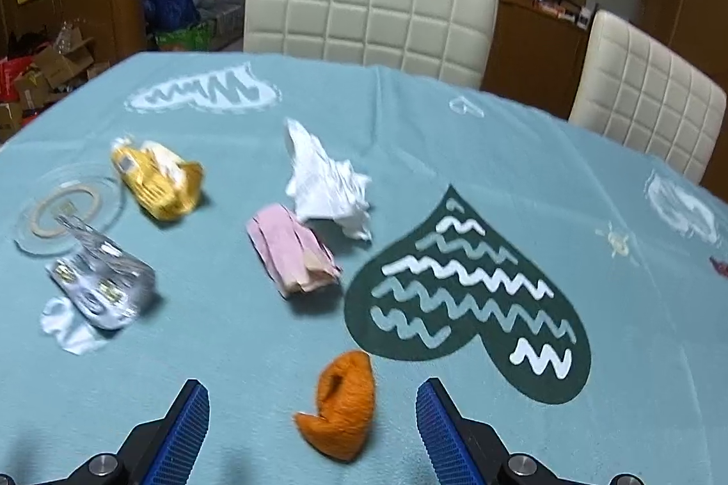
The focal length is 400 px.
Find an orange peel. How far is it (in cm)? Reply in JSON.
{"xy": [342, 404], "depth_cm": 13.4}
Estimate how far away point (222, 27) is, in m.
2.578
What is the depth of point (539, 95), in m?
1.471
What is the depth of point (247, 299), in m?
0.194
